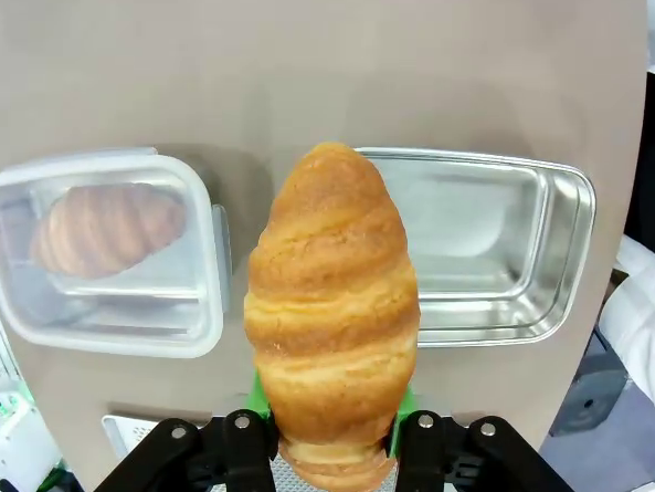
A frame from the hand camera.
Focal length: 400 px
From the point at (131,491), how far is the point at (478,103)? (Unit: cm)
27.8cm.
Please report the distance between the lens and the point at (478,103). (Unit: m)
0.250m.
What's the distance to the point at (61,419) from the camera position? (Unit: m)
0.365m.
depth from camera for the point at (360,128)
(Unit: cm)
25.7cm.
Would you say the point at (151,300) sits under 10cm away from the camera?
Nope.
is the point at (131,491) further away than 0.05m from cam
Yep.
